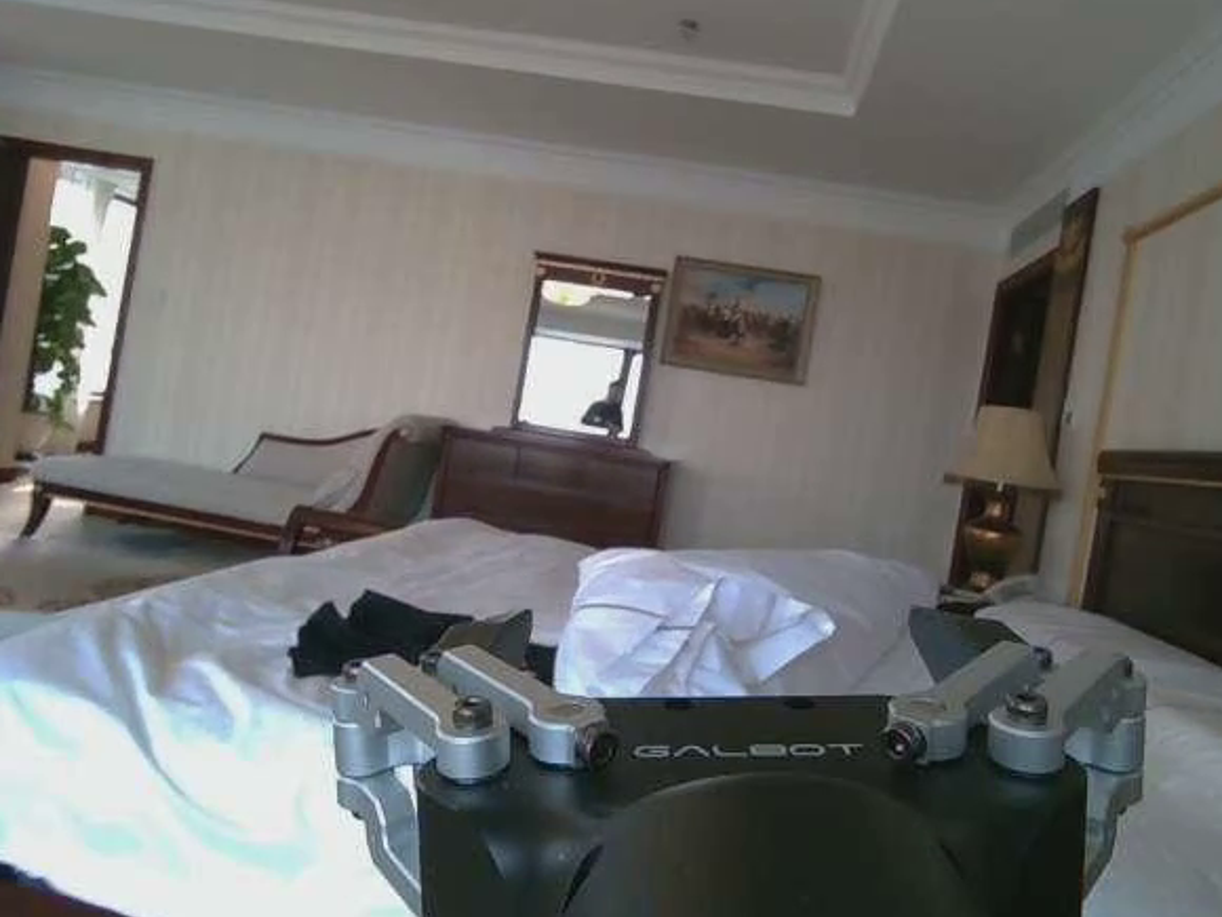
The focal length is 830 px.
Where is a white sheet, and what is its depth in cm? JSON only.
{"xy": [165, 749], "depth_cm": 86.3}
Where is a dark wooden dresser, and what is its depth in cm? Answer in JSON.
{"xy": [574, 488], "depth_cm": 395.5}
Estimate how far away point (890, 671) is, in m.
1.427
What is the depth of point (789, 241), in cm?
436.4
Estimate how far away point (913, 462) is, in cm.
432.1
